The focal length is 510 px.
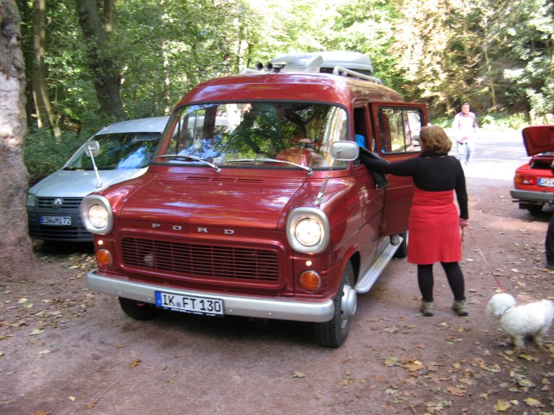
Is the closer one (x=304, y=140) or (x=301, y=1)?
(x=304, y=140)

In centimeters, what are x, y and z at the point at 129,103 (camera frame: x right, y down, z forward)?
(-408, -286, 1402)

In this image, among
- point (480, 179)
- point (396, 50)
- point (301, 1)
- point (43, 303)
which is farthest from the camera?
point (396, 50)

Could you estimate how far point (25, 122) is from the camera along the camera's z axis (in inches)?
255

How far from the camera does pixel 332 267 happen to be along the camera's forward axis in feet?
13.3

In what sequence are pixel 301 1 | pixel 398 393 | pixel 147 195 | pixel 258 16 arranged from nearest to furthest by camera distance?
pixel 398 393 < pixel 147 195 < pixel 258 16 < pixel 301 1

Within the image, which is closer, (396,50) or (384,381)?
(384,381)

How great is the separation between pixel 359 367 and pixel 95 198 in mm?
2709

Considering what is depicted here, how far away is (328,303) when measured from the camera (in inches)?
155

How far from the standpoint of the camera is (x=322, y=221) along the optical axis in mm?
3842

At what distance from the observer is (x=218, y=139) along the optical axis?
525 centimetres

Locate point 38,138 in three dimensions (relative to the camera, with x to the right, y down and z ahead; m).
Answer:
(-5.14, -1.48, 10.94)

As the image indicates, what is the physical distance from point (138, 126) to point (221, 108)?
4.07 m

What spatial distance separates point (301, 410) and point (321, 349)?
93cm

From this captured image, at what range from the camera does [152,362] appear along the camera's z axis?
431 cm

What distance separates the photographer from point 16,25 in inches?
242

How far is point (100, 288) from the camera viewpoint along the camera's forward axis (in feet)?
14.8

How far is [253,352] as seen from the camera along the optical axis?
445 cm

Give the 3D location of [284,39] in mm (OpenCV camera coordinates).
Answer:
(336, -7524, 22641)

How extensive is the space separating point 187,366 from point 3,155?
3730 mm

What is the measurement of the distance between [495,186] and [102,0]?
12.9 metres

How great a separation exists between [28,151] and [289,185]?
7693mm

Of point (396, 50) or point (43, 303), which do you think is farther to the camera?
point (396, 50)
